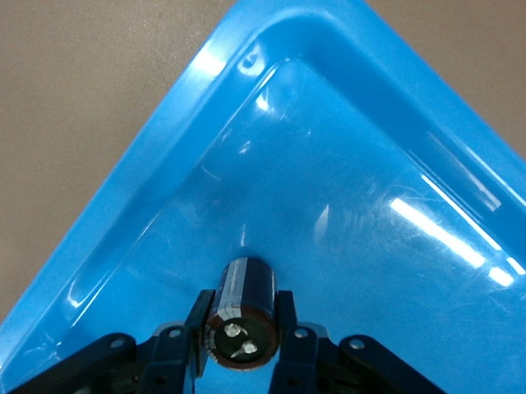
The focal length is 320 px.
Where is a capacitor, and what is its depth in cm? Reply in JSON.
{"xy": [242, 338], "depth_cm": 12.5}
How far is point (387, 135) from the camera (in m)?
0.157
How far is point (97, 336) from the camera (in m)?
0.181
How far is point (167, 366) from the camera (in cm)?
9.1
